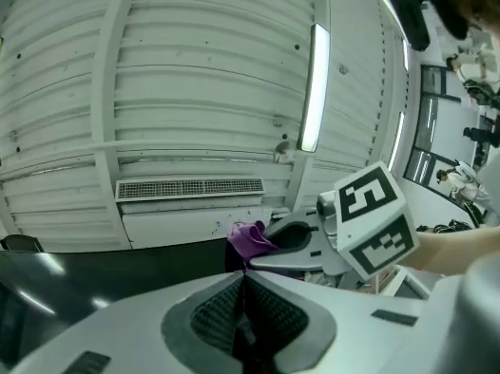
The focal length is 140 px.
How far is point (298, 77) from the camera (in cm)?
112.2
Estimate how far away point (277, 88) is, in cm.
112.9
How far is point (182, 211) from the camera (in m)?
1.103
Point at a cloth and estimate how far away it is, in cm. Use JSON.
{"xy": [245, 237], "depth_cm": 18.9}
